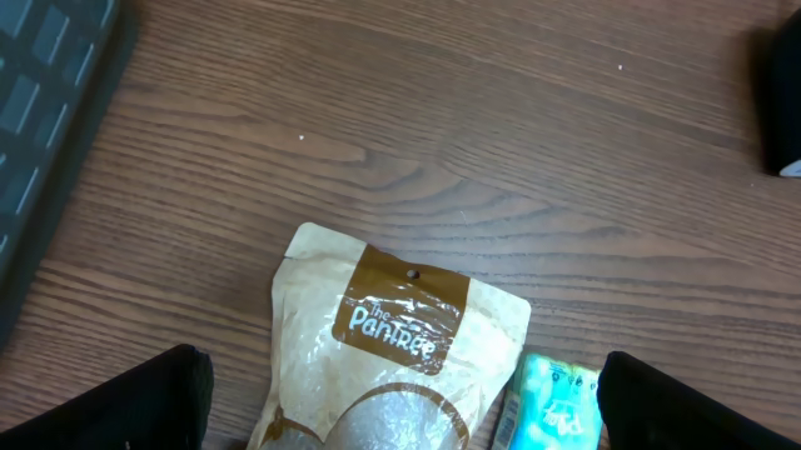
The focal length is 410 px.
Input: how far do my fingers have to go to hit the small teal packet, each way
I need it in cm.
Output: 8.6 centimeters right / 12.8 centimeters down / 8.7 centimeters forward.
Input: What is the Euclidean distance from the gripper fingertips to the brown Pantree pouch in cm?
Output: 13.7 centimeters.
